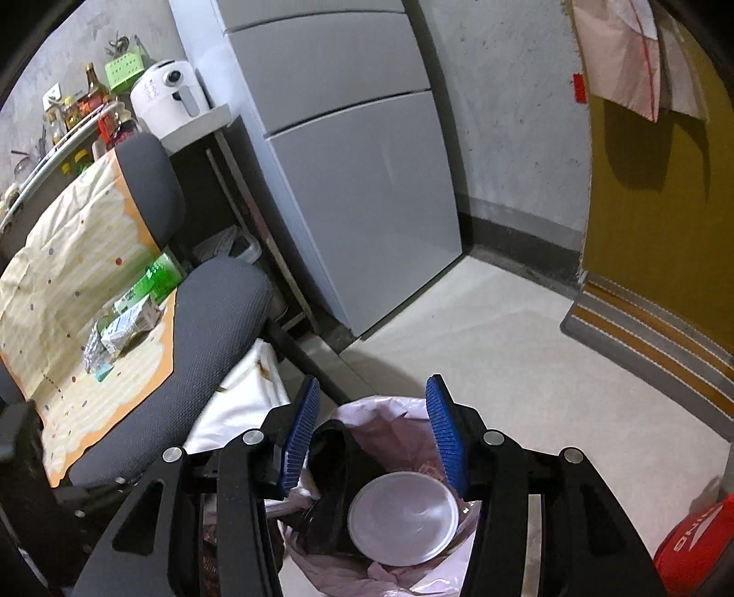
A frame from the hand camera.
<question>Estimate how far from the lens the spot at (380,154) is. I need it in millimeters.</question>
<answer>Around 614 mm.</answer>
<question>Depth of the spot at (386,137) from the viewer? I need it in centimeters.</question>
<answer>The spot at (386,137) sits about 60.1 cm away.</answer>
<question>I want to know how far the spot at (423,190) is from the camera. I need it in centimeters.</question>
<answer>Around 74.6 cm.</answer>
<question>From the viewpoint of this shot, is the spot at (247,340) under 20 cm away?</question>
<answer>no</answer>
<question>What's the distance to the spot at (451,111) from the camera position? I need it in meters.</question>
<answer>Somewhere near 0.701 m.</answer>
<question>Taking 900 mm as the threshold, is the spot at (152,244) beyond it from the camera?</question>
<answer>no</answer>
